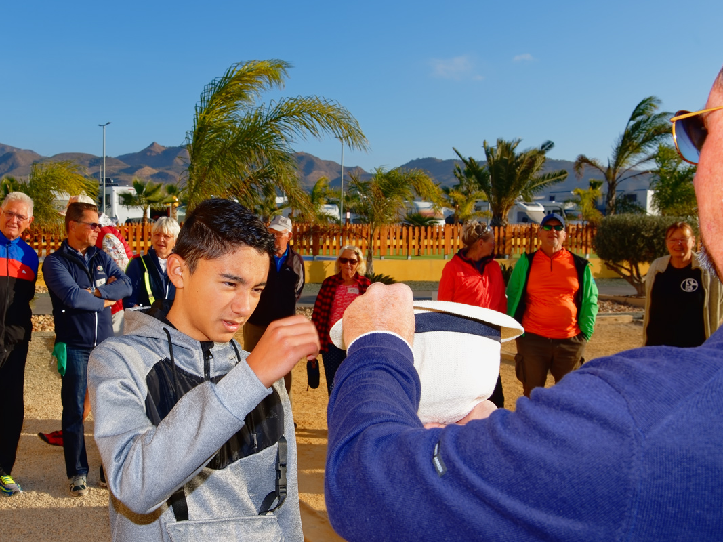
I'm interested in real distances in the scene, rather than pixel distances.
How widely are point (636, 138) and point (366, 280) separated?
22.3m

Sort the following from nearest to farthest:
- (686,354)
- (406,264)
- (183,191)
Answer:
(686,354), (183,191), (406,264)

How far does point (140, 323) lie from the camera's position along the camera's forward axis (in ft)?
6.09

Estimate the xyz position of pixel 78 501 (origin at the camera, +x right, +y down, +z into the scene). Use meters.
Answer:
(-2.05, 1.67, 4.24)

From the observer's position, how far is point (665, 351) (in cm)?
78

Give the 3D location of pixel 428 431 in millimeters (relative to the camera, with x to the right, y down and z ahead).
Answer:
(98, 236, 857)

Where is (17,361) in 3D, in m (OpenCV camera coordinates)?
(-2.62, 0.69, 4.46)

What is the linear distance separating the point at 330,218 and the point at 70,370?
88.9ft

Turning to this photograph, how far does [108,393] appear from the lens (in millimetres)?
1479

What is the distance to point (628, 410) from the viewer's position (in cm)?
71

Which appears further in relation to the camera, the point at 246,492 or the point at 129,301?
the point at 129,301

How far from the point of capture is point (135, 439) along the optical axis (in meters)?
1.35

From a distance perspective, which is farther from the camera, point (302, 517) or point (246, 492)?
point (302, 517)

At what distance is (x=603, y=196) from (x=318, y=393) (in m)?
40.2

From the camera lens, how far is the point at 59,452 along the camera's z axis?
5.14 metres

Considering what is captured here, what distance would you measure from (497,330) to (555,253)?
4288mm

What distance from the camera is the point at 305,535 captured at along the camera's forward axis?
3.42m

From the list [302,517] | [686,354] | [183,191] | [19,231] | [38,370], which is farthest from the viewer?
[183,191]

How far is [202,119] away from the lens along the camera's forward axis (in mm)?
8319

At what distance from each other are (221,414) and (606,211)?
2938 cm

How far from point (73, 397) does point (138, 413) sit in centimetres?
344

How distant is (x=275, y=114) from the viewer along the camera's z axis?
8543 mm

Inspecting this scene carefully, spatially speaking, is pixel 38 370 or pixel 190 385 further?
pixel 38 370
